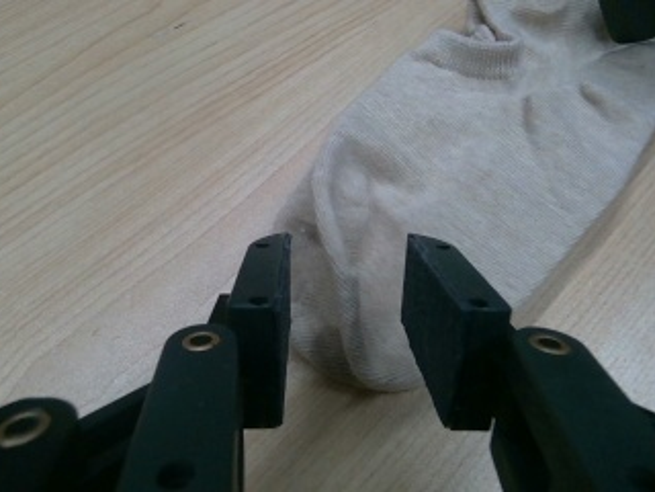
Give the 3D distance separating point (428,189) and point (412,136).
24 millimetres
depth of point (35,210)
155 millimetres
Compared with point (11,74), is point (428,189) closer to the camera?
Yes
